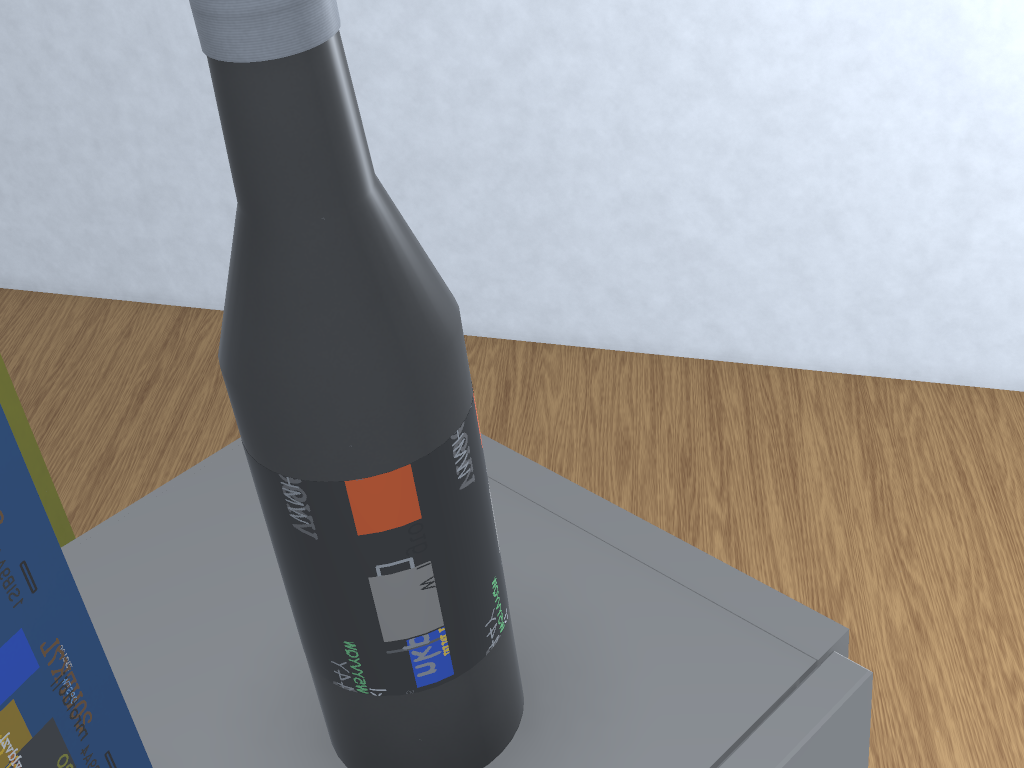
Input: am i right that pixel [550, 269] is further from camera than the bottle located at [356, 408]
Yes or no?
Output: yes
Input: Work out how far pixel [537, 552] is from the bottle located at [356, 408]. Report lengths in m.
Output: About 0.17 metres.
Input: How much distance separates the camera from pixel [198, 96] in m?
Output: It's 3.35 metres away.
